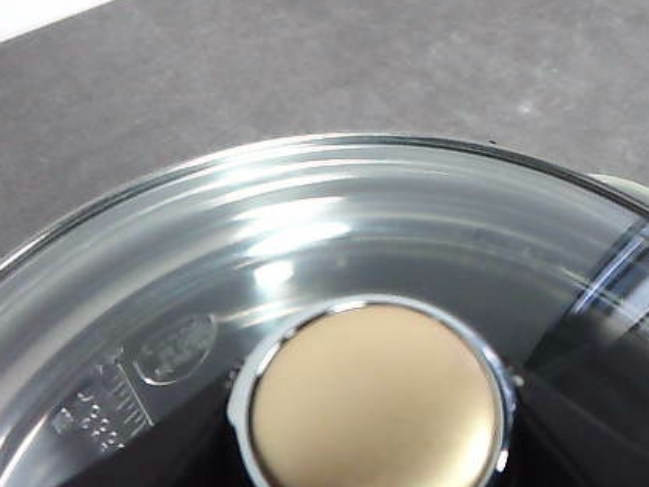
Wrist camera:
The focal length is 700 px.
From where this photo was taken, how far away is the knob at (377, 419), in centimetres? Just the number.
9.8

Which is farther away in this picture, pixel (526, 108) or pixel (268, 14)?
pixel (268, 14)

How far into the scene is pixel (2, 115), counting from the camera, in centimetres? Just the number.
47.5

Do you think pixel (495, 132) or pixel (626, 419) is closer to the camera?
pixel (626, 419)

